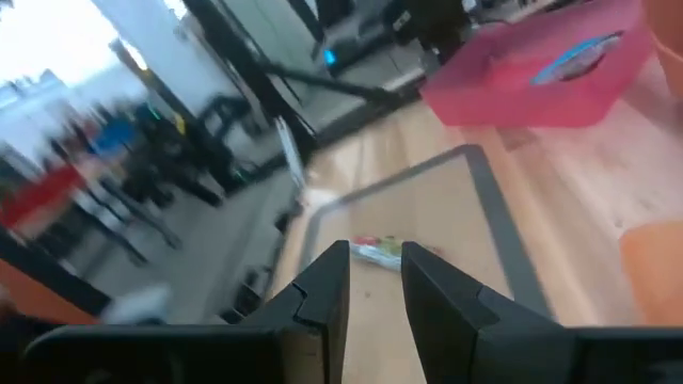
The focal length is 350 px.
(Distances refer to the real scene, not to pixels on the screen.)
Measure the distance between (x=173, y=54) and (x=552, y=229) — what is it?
3663mm

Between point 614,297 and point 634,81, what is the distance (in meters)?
0.294

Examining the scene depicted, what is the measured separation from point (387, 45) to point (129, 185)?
281.2 cm

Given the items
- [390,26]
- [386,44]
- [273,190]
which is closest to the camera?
[390,26]

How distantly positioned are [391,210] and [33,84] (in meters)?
3.692

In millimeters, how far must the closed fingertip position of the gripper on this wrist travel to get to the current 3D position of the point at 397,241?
321

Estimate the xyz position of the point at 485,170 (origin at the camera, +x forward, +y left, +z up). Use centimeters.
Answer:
(44.1, -18.2, 3.0)

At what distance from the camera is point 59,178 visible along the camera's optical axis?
2.559 metres

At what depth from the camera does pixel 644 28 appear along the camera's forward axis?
15.57 inches

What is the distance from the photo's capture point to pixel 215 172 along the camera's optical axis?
88.9cm

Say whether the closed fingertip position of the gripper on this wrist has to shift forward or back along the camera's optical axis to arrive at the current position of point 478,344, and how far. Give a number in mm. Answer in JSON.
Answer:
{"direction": "back", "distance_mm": 52}

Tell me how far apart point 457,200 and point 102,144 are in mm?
3499

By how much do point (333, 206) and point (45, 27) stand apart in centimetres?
379.7

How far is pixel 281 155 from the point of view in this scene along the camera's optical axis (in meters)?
0.870

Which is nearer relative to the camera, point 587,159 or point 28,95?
point 587,159

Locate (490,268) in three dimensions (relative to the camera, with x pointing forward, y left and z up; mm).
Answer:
(335, -144, -72)

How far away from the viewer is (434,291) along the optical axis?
7.5 cm

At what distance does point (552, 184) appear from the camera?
36.6cm

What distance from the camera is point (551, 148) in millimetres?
404

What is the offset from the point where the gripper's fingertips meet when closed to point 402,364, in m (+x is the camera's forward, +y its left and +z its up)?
(0.205, -0.045, -0.137)

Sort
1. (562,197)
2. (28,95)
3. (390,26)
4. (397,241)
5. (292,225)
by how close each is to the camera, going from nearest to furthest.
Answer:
(562,197) → (397,241) → (390,26) → (292,225) → (28,95)

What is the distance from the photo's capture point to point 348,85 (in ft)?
2.348

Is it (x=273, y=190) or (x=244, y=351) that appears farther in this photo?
(x=273, y=190)

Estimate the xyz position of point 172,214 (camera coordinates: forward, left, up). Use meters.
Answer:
(3.571, 1.752, -0.222)

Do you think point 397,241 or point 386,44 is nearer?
point 397,241

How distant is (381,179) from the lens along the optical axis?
56.7 cm

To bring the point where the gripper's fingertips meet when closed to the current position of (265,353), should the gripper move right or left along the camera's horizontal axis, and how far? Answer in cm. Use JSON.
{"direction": "left", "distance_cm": 1.9}
